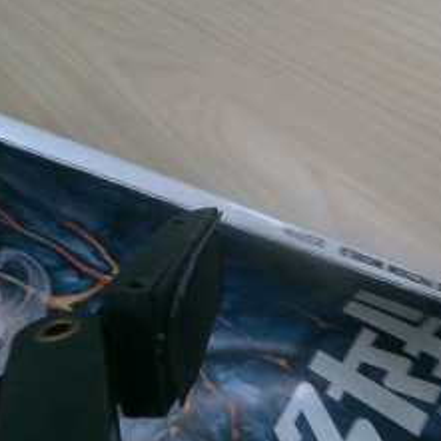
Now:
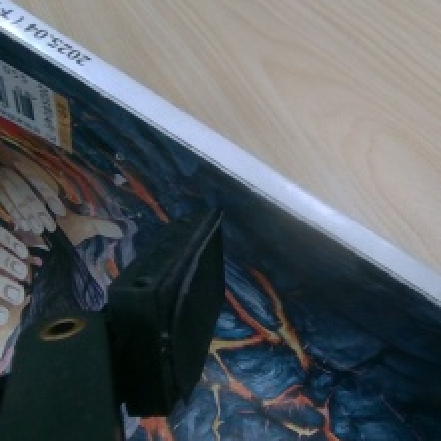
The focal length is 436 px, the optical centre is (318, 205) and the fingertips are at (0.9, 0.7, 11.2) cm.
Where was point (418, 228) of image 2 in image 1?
[265, 180]
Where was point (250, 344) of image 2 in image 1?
[94, 292]
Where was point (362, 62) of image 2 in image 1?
[206, 47]
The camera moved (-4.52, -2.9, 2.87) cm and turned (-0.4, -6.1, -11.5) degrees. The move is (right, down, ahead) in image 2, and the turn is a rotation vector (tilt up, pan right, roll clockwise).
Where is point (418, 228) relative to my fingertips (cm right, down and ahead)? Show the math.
Same point in image 1: (265, 180)
Lens distortion: small
Without the rotation = (265, 180) rotated by (0.4, 6.1, 11.5) degrees = (318, 172)
Disparity in x = 318 − 418 = -100 px
Pixels from centre = 318 − 318 = 0 px
Depth = (focal length × move right − pixels from centre × move ahead) ÷ disparity = (436 × (-4.52) − 0 × 2.87) ÷ (-100) = (-1970.72 − 0) ÷ (-100) = -1970.72 ÷ (-100) = 19.7 cm
Right of the camera = (x − centre x) × depth ÷ focal length = (418 − 318) × 19.7 ÷ 436 = 4.5 cm
Down from the camera = (y − centre y) × depth ÷ focal length = (228 − 205) × 19.7 ÷ 436 = 1.0 cm
From the fingertips = (right, down, depth) − fingertips = (4.5, 1.0, 19.7) − (0.9, 0.7, 11.2) = (3.6, 0.3, 8.5) cm
Between the fingers? no
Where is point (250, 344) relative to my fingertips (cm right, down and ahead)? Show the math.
Same point in image 1: (94, 292)
Lens distortion: small
Without the rotation = (94, 292) rotated by (0.4, 6.1, 11.5) degrees = (138, 245)
Disparity in x = 138 − 250 = -112 px
Pixels from centre = 138 − 318 = -180 px
Depth = (focal length × move right − pixels from centre × move ahead) ÷ disparity = (436 × (-4.52) − (-180) × 2.87) ÷ (-112) = (-1970.72 − (-516.6)) ÷ (-112) = -1454.12 ÷ (-112) = 13.0 cm
Right of the camera = (x − centre x) × depth ÷ focal length = (250 − 318) × 13.0 ÷ 436 = -2.0 cm
Down from the camera = (y − centre y) × depth ÷ focal length = (344 − 205) × 13.0 ÷ 436 = 4.1 cm
From the fingertips = (right, down, depth) − fingertips = (-2.0, 4.1, 13.0) − (0.9, 0.7, 11.2) = (-2.9, 3.4, 1.8) cm
Between the fingers? no
